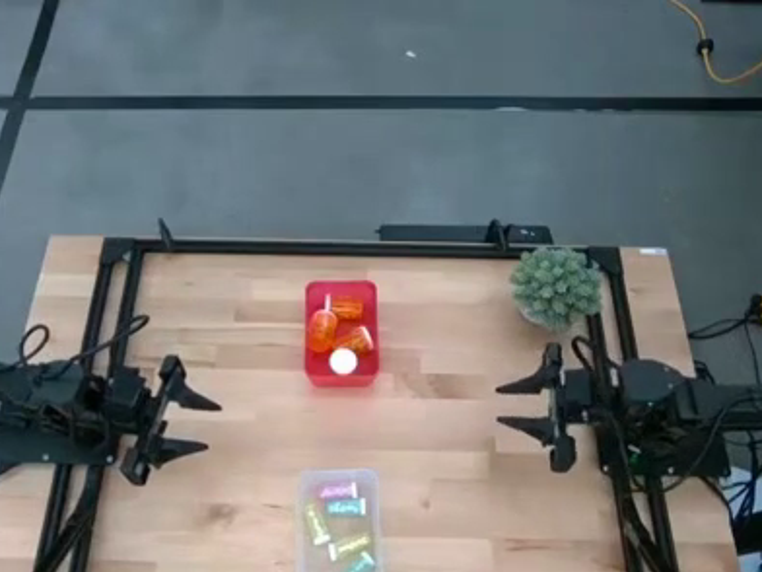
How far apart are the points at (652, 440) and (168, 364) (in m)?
0.713
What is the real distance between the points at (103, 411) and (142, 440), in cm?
7.1
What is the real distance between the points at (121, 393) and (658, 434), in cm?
75.6
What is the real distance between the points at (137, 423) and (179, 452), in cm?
6.9
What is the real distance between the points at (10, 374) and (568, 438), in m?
0.783
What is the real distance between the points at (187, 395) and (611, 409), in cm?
59.3
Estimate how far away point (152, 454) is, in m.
0.817
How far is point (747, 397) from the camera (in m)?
0.855
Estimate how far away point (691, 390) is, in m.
0.861
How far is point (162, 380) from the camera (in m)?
0.885
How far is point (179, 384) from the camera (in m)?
0.864
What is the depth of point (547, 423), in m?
0.867
